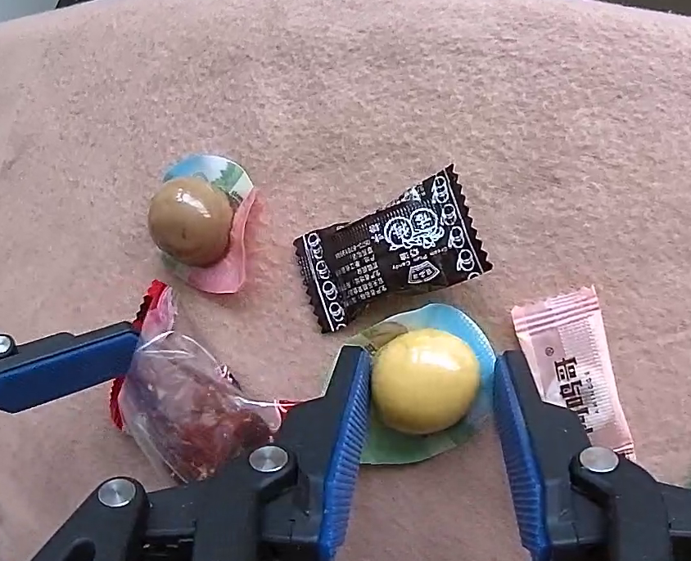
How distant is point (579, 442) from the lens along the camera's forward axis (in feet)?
0.268

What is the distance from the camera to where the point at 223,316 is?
0.155 metres

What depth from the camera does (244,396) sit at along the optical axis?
5.69 inches

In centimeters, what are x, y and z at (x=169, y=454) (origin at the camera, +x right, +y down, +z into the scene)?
(-5.2, 5.0, 13.3)

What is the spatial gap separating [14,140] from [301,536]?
0.788ft

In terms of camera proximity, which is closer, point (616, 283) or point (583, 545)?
point (583, 545)

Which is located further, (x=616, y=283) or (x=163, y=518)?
(x=616, y=283)

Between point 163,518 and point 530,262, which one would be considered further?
point 530,262

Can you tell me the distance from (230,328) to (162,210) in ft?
0.135

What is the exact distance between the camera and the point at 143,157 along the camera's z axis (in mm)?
173

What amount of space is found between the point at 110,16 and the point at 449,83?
0.545 ft

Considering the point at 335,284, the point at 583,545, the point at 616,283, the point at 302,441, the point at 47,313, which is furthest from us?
the point at 47,313

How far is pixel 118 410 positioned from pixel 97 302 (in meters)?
0.042

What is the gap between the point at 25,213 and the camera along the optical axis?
20.0 centimetres

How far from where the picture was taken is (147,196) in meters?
0.171

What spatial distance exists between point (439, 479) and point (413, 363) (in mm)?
39

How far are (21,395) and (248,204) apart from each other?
9.3 cm

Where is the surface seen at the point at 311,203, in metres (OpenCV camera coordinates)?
(-0.010, -0.022, 0.147)

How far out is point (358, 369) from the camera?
0.112 m

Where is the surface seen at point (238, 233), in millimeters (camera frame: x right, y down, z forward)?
(-32, -14, 149)

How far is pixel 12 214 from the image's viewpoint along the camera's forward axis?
0.671ft

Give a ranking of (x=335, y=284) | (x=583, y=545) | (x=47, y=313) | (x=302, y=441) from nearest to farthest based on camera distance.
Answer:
(x=583, y=545)
(x=302, y=441)
(x=335, y=284)
(x=47, y=313)

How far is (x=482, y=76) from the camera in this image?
0.130 m
